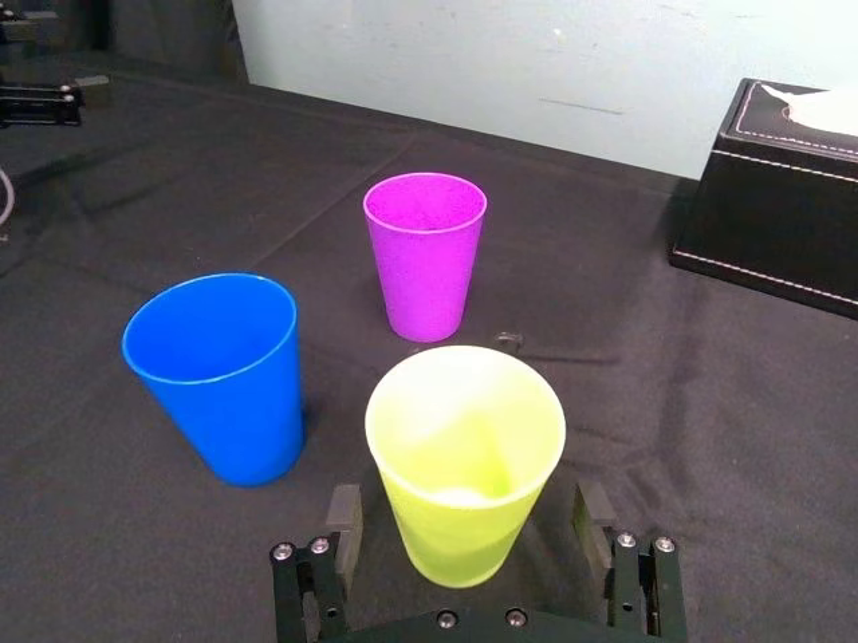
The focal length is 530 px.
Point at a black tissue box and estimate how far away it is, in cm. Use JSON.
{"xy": [792, 186], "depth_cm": 30.5}
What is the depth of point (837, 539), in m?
0.23
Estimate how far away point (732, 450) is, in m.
0.26
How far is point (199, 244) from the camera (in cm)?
38.8
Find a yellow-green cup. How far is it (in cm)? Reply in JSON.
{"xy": [465, 462], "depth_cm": 22.5}
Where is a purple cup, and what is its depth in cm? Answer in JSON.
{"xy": [425, 256], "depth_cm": 25.9}
